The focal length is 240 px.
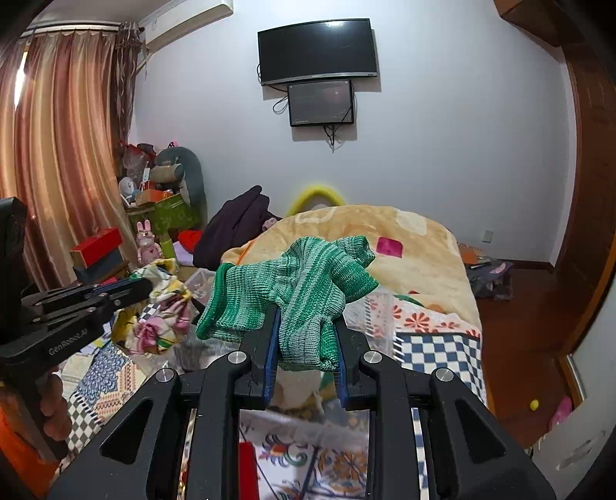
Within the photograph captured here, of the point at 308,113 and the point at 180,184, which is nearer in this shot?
the point at 308,113

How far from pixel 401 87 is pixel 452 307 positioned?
52.45 inches

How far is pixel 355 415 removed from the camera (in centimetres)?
19.2

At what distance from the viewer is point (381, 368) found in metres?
0.068

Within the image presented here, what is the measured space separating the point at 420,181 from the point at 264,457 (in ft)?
5.217

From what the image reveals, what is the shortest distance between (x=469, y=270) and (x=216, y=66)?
7.174ft

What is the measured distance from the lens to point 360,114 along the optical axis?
4.108ft

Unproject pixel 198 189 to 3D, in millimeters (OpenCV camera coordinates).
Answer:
(-771, -491, 1624)

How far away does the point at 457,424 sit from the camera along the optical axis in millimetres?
41

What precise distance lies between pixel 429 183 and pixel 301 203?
2.878 feet

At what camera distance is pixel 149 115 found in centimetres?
151.7

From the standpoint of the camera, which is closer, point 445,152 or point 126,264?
point 126,264

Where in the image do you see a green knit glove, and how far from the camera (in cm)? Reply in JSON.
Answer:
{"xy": [297, 284], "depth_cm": 11.9}

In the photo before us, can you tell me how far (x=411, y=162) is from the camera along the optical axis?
1317mm

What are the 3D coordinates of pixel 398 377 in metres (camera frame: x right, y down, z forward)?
(0.031, 0.039, 0.063)

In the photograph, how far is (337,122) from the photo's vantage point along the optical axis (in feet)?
4.113

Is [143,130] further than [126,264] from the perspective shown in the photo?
Yes

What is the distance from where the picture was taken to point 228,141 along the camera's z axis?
1.530m
